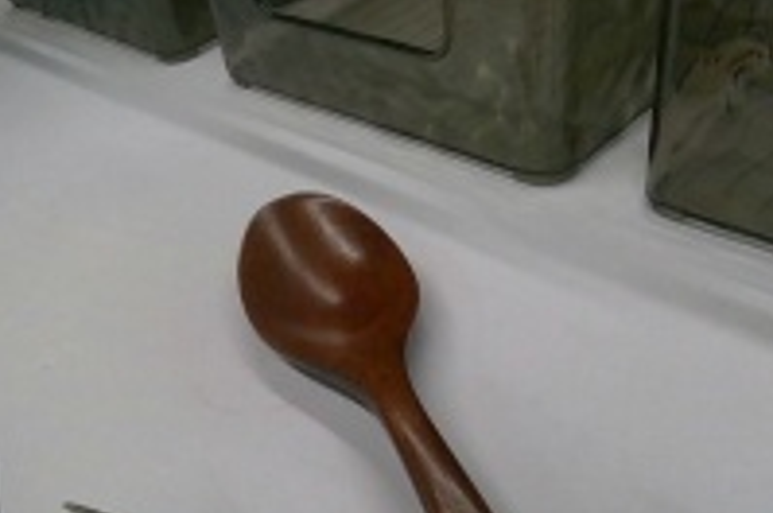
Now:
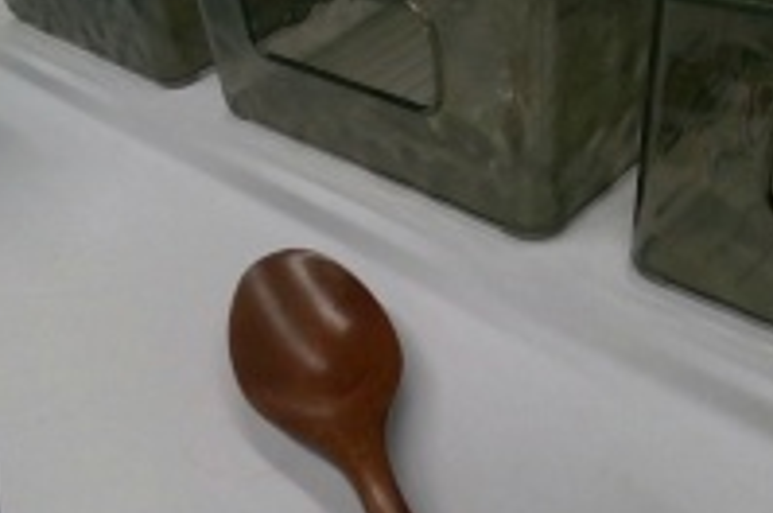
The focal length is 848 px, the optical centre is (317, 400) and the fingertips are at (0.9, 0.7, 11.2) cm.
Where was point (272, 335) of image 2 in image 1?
[284, 272]
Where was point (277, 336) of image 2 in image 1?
[289, 273]
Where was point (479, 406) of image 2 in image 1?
[499, 335]
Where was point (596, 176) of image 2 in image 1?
[607, 122]
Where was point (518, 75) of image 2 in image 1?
[530, 9]
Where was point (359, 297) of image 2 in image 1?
[372, 234]
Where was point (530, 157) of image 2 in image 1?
[542, 99]
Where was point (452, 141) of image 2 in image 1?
[462, 88]
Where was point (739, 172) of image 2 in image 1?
[760, 91]
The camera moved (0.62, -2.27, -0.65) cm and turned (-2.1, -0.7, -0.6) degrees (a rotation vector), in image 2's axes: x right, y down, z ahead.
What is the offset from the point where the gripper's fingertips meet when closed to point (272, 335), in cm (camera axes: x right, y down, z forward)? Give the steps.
Match in image 1: (284, 272)
Lens distortion: small
Without the rotation = (284, 272) rotated by (2.1, 0.7, 0.6) degrees = (296, 240)
Shift in y = 240 - 335 = -95 px
Pixels from centre = 240 - 400 = -160 px
Depth = (focal length * move down - pixels from centre * move ahead) / shift = (848 * (-2.27) - (-160) * (-0.65)) / (-95) = (-1924.96 - 104) / (-95) = -2028.96 / (-95) = 21.4 cm
Right of the camera = (x - centre x) * depth / focal length = (272 - 317) * 21.4 / 848 = -1.1 cm
Down from the camera = (y - centre y) * depth / focal length = (335 - 400) * 21.4 / 848 = -1.6 cm
From the fingertips = (right, down, depth) - fingertips = (-1.1, -1.6, 21.4) - (0.9, 0.7, 11.2) = (-2.0, -2.3, 10.2) cm
Would the fingertips close on that exact spot? no
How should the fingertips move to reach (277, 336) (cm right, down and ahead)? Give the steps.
Match in image 1: (289, 273)
Lens distortion: small
Without the rotation = (289, 273) rotated by (2.1, 0.7, 0.6) degrees = (301, 241)
Shift in y = 241 - 336 = -95 px
Pixels from centre = 241 - 400 = -159 px
Depth = (focal length * move down - pixels from centre * move ahead) / shift = (848 * (-2.27) - (-159) * (-0.65)) / (-95) = (-1924.96 - 103.35) / (-95) = -2028.31 / (-95) = 21.4 cm
Right of the camera = (x - centre x) * depth / focal length = (277 - 317) * 21.4 / 848 = -1.0 cm
Down from the camera = (y - centre y) * depth / focal length = (336 - 400) * 21.4 / 848 = -1.6 cm
From the fingertips = (right, down, depth) - fingertips = (-1.0, -1.6, 21.4) - (0.9, 0.7, 11.2) = (-1.9, -2.3, 10.2) cm
Would the fingertips close on that exact spot? no
